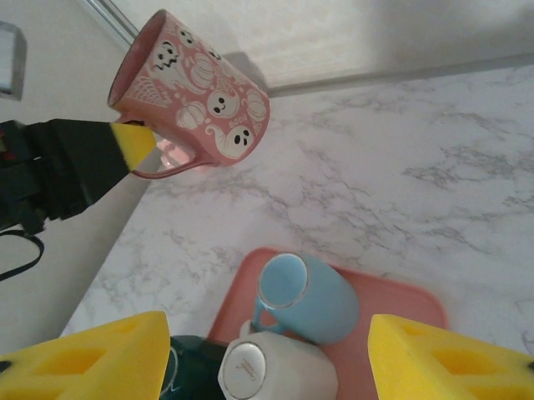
Query: In a horizontally flipped print of this photo, which half, left or right, should you tell a friend to check for the part of the tray near <380, 295>?
Result: left
Query: Copying the photo's arrangement of the dark green mug near <195, 357> and the light blue mug near <310, 300> onto a shelf, which side would the dark green mug near <195, 357> occupy, right or left?
Result: left
Query: Suppose the light blue mug near <310, 300> is pushed on its right side, camera view. Does it slide toward the dark green mug near <195, 357>?
Result: yes
